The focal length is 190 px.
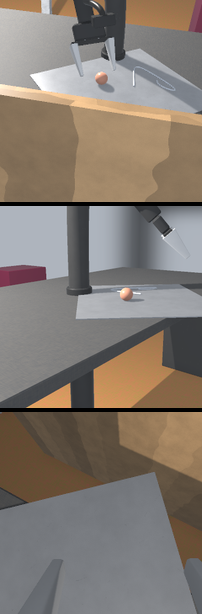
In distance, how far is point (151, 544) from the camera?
0.831 ft

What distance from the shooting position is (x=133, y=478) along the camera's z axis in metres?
0.28

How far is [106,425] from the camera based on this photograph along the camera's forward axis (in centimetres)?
60.8

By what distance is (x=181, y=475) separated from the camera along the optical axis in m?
0.65

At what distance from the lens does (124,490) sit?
273 millimetres

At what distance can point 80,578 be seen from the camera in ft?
0.83

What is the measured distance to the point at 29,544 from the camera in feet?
0.89
